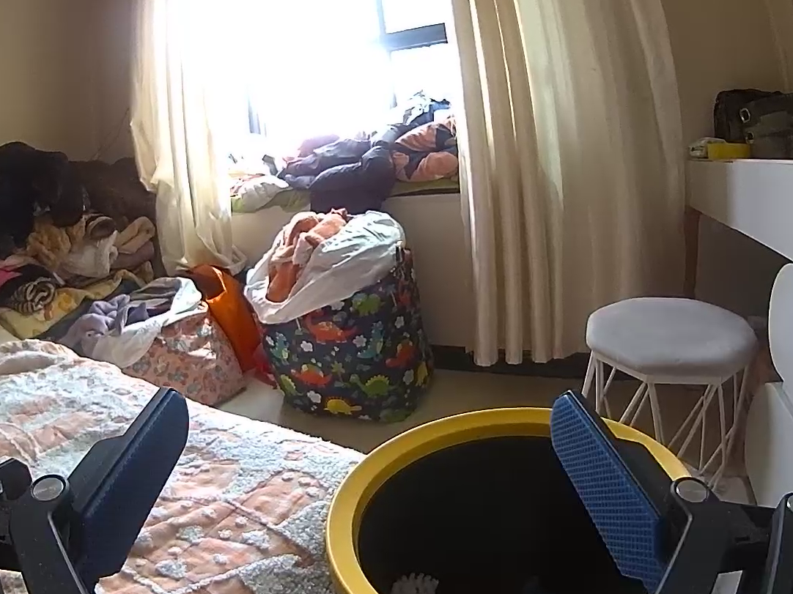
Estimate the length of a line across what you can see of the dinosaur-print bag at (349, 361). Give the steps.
True size ≈ 50.6 cm
Endpoints: (285, 399), (421, 320)
Size in the image = √((421 − 285)² + (399 − 320)²) = 157 px
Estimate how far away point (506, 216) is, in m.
1.23
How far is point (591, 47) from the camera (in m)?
1.02
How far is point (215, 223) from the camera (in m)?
1.80
